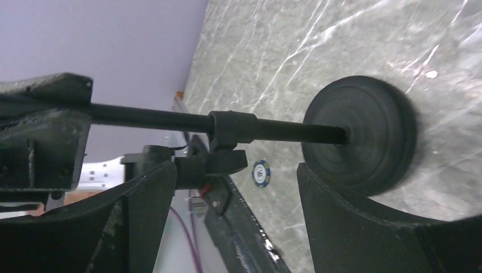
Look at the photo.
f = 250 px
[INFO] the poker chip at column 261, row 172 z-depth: 0.36 meters
